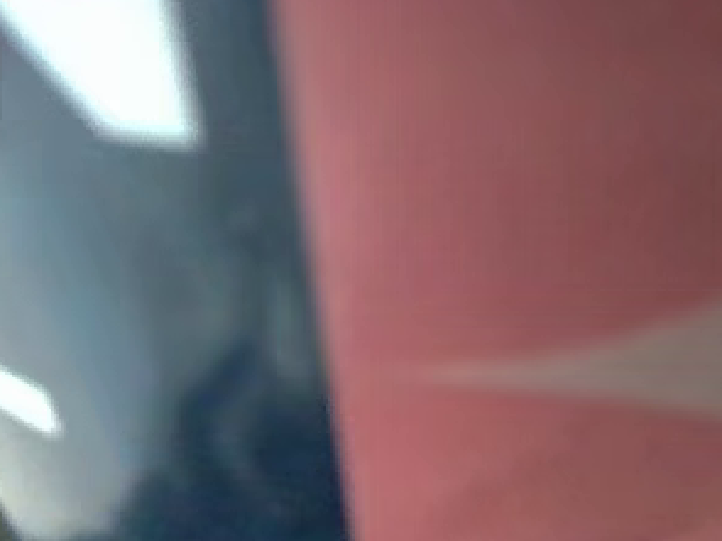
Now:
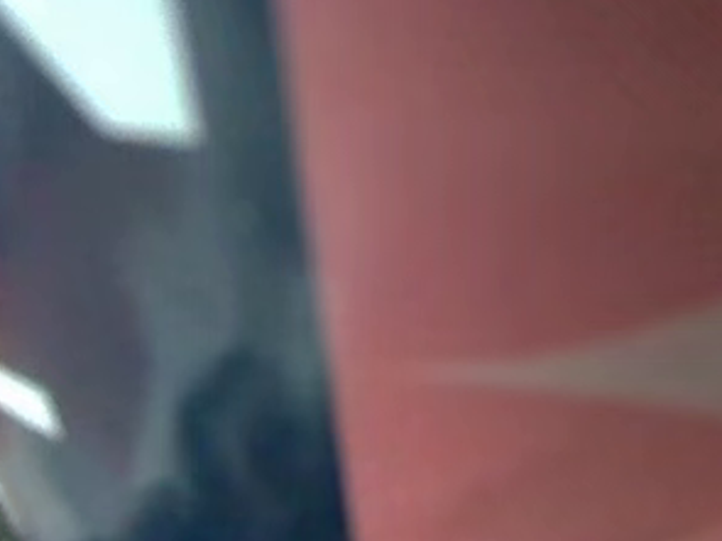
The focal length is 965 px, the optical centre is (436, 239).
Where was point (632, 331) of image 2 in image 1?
moved
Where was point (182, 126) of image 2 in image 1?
moved
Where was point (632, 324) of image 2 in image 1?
moved
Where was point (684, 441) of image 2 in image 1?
moved
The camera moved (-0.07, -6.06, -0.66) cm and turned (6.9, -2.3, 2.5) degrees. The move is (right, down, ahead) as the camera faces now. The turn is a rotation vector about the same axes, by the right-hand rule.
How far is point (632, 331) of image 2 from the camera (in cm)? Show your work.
In image 1: it moved, so can't triangulate
Estimated depth ≈ 4.5 cm
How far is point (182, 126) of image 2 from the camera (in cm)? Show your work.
In image 1: it moved, so can't triangulate
Estimated depth ≈ 4.3 cm
